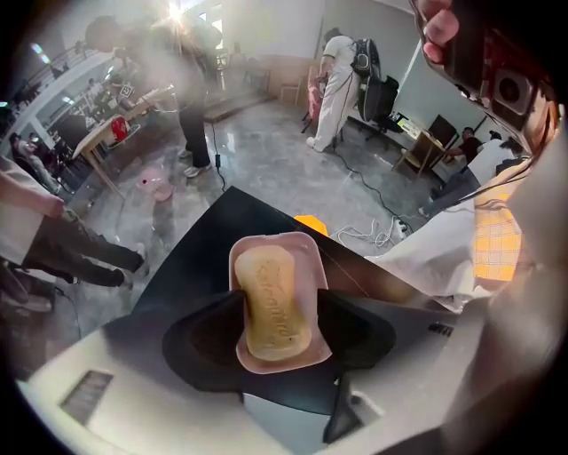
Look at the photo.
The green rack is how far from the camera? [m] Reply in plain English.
I don't see a green rack.
